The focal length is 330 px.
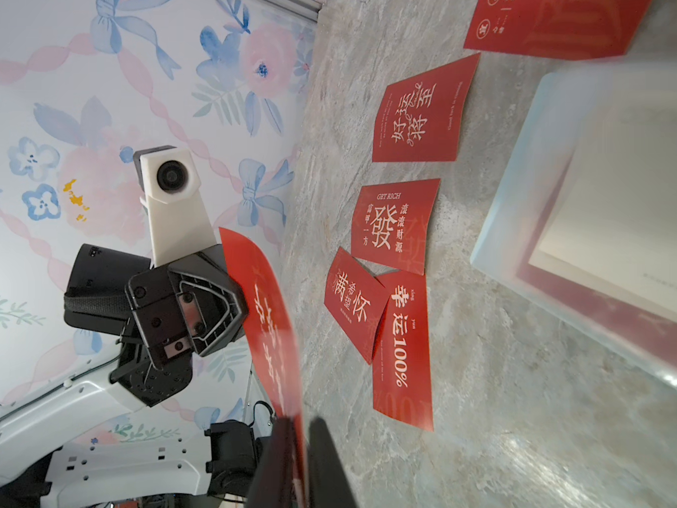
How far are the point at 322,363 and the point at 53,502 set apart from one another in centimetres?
36.4

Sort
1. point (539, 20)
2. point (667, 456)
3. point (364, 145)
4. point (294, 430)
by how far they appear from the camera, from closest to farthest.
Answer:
1. point (294, 430)
2. point (667, 456)
3. point (539, 20)
4. point (364, 145)

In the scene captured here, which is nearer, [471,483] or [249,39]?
[471,483]

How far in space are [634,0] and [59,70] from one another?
0.779 meters

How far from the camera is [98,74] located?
0.576 metres

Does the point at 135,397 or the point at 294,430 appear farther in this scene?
the point at 135,397

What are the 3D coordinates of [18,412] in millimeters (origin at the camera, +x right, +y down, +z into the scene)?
(-327, 151, 312)

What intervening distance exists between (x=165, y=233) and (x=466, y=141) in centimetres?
27.1

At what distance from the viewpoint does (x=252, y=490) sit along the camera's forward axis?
0.226 feet

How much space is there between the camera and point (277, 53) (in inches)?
28.29

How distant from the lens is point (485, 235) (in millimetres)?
289

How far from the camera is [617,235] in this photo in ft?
0.651

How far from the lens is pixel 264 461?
0.248 ft

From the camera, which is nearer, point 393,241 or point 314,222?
point 393,241

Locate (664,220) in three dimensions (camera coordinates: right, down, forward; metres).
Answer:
(0.160, -0.016, 0.182)

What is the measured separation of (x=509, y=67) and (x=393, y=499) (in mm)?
397

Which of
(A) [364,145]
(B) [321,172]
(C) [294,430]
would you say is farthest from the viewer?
(B) [321,172]

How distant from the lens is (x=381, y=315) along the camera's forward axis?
1.294 ft

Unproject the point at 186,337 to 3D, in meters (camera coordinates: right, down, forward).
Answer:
(-0.110, 0.056, 0.231)

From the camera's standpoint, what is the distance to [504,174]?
28.2 centimetres

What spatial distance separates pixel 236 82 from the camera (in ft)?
2.267

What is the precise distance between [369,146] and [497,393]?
315 millimetres

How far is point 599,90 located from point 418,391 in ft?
0.863
